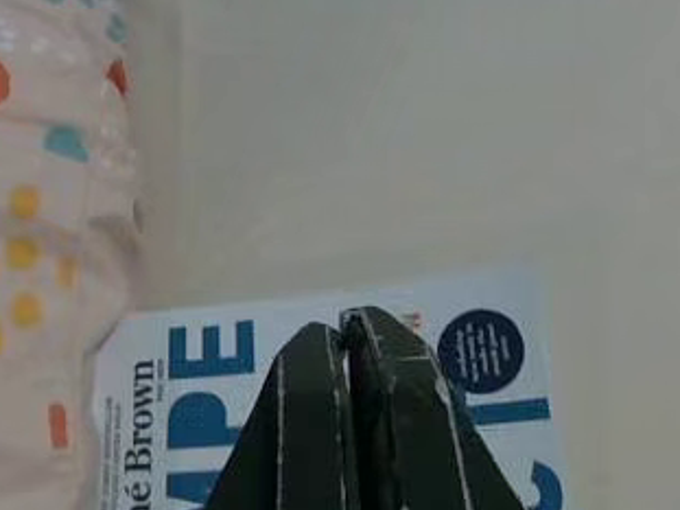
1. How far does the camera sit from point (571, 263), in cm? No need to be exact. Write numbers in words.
forty-three centimetres
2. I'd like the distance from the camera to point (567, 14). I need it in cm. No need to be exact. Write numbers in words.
fifty-three centimetres
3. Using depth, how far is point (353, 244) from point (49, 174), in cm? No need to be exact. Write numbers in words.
sixteen centimetres
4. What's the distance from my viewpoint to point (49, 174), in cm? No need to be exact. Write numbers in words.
thirty-nine centimetres
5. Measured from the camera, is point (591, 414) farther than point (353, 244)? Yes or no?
no
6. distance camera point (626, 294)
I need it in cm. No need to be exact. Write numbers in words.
forty-two centimetres
